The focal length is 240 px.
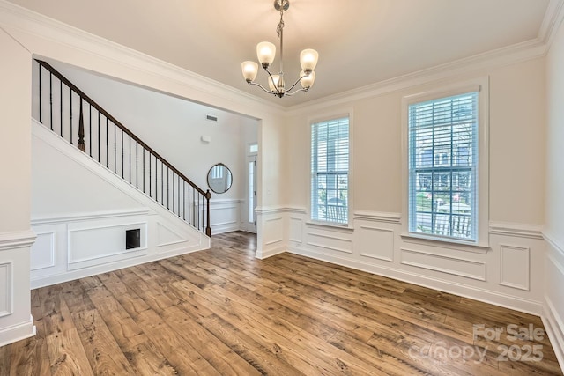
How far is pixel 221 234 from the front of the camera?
20.8 feet

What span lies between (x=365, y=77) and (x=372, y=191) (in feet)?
5.32

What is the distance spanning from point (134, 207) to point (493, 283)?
5.02 metres

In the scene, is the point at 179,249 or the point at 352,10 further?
the point at 179,249

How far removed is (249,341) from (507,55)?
12.8ft

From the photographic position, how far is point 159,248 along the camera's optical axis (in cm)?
432

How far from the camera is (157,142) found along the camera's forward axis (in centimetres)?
537

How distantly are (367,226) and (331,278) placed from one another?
37.7 inches

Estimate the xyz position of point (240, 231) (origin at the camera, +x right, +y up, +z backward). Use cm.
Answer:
(-117, -121, -684)

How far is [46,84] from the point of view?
4039 millimetres

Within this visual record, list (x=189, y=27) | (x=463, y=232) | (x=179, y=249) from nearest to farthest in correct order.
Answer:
1. (x=189, y=27)
2. (x=463, y=232)
3. (x=179, y=249)

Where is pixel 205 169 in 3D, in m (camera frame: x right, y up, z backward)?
(-1.95, 0.47, -6.26)

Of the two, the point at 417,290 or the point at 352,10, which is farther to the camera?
the point at 417,290

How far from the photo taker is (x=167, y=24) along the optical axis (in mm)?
2256

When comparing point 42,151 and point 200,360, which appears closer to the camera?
point 200,360

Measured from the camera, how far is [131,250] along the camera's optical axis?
13.1 feet

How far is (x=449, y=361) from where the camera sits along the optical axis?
6.11 ft

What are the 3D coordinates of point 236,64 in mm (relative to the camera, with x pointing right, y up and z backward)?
(-556, 1511, -2994)

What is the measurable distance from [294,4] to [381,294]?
316cm

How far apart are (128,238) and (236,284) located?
6.90ft

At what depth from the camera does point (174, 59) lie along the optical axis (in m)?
2.87

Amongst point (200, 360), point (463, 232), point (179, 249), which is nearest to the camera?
point (200, 360)

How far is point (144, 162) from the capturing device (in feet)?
16.9
